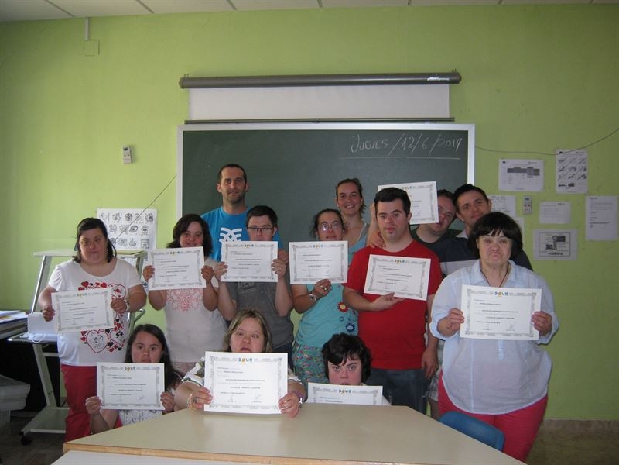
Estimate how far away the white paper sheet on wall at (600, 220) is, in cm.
408.6
